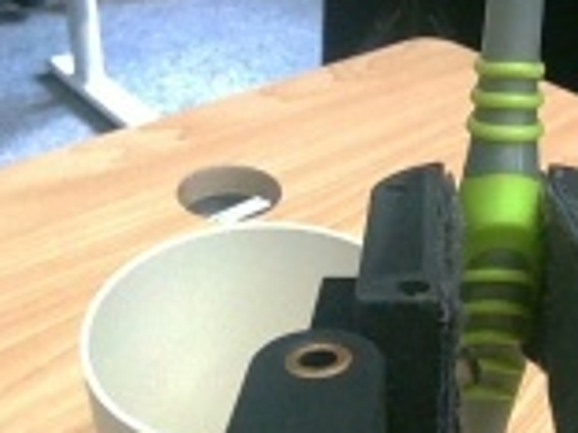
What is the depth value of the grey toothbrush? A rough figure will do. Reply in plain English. The estimated depth of the grey toothbrush from the camera is 4 in.
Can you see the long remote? no
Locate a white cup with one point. (190, 323)
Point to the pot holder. This photo doesn't show any pot holder.
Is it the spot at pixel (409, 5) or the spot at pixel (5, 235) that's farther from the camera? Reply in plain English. Of the spot at pixel (409, 5) and the spot at pixel (5, 235), the one farther from the camera is the spot at pixel (409, 5).
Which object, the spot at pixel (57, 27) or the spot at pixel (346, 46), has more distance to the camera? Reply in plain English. Between the spot at pixel (57, 27) and the spot at pixel (346, 46), the object deeper in the scene is the spot at pixel (57, 27).
